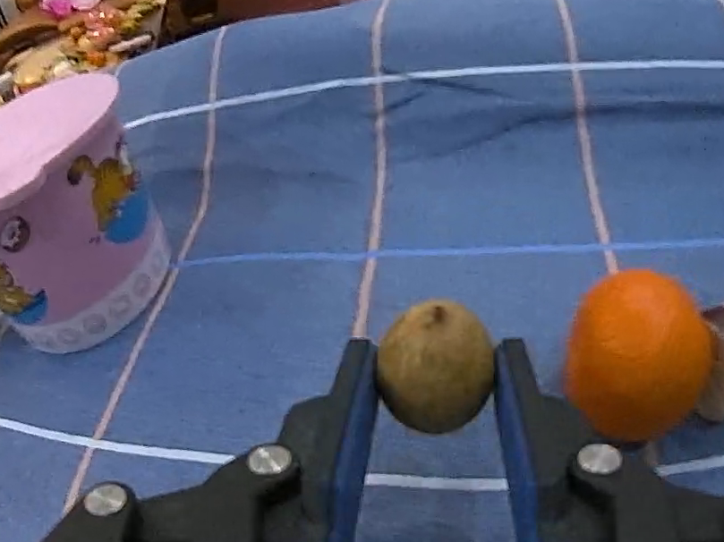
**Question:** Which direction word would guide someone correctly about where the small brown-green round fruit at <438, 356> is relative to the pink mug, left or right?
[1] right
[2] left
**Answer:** [1] right

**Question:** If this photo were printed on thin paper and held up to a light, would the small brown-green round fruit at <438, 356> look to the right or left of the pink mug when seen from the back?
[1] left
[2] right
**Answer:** [1] left

